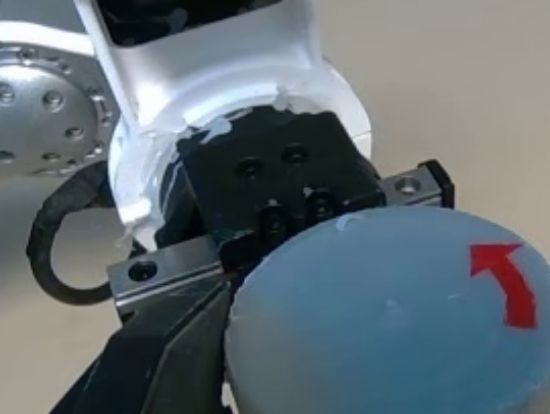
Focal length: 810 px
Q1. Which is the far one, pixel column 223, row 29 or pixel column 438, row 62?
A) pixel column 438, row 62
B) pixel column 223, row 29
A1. A) pixel column 438, row 62

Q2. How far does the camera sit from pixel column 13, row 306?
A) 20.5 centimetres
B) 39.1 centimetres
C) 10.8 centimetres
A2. B) 39.1 centimetres

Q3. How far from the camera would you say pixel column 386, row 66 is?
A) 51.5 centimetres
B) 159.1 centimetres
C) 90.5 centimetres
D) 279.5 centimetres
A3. A) 51.5 centimetres

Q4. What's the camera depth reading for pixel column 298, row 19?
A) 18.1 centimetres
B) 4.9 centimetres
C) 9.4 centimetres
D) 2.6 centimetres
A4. A) 18.1 centimetres

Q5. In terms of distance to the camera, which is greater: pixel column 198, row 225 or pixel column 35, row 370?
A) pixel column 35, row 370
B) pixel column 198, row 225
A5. A) pixel column 35, row 370

